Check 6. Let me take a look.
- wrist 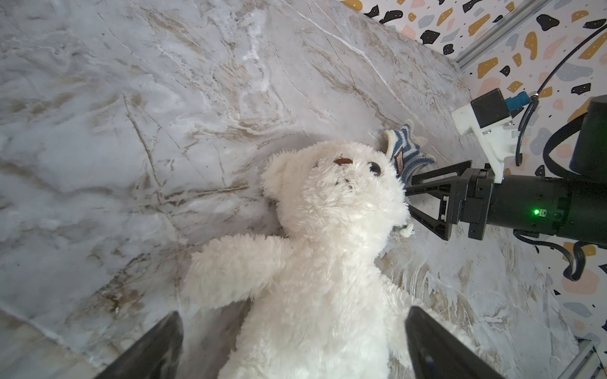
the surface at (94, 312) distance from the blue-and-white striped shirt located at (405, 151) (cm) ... 42.3
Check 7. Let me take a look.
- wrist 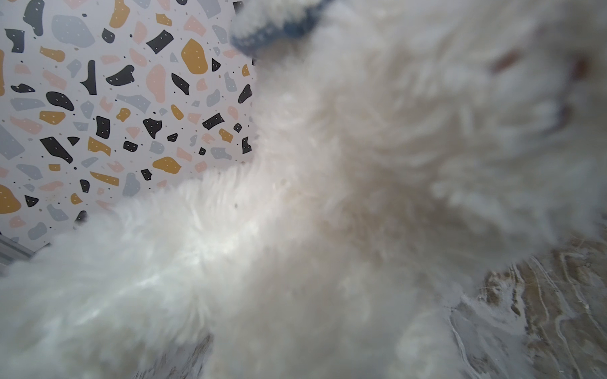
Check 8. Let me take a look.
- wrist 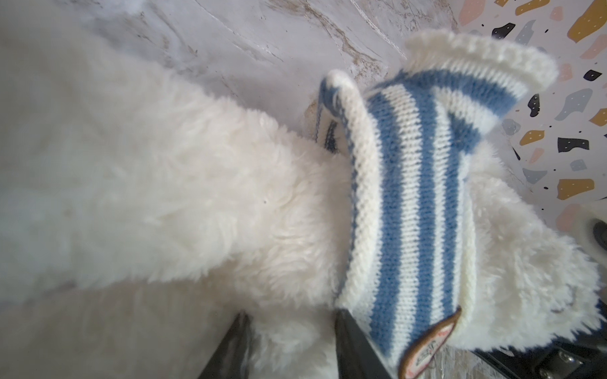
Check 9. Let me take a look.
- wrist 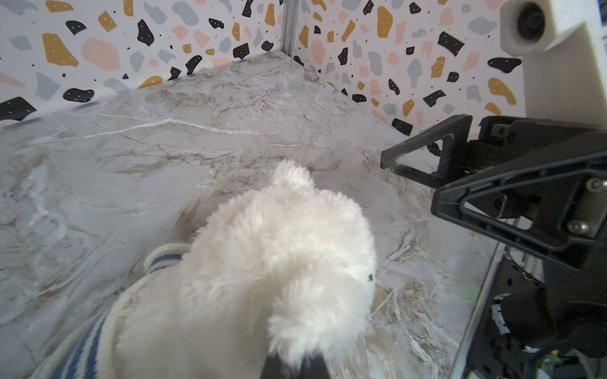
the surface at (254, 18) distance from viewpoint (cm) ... 62.7
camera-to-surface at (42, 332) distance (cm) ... 22.5
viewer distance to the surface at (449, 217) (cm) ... 13.1
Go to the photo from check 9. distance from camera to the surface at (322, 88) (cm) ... 62.4
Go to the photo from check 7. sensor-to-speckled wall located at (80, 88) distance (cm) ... 45.5
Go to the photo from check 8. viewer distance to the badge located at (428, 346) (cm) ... 9.9
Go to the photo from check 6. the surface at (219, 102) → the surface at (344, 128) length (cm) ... 18.2
